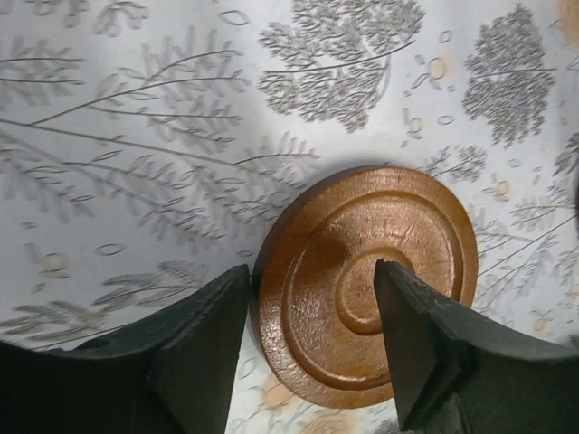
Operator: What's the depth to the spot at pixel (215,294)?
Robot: Approximately 10.4 cm
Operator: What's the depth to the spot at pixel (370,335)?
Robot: Approximately 16.8 cm
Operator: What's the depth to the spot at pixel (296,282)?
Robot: Approximately 15.1 cm
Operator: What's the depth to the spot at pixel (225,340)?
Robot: Approximately 11.0 cm
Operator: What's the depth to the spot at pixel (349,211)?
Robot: Approximately 15.3 cm
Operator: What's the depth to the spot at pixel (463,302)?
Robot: Approximately 18.3 cm
